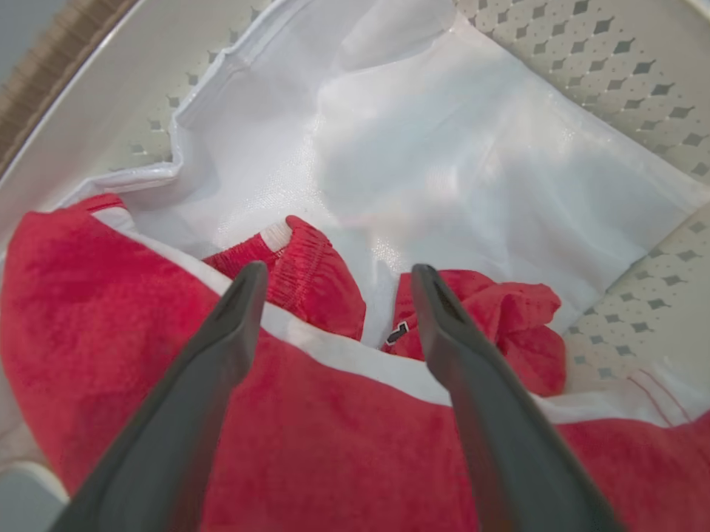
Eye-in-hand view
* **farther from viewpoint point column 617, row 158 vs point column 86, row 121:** point column 617, row 158
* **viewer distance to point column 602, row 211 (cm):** 19.4
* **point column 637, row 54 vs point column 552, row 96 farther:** point column 552, row 96
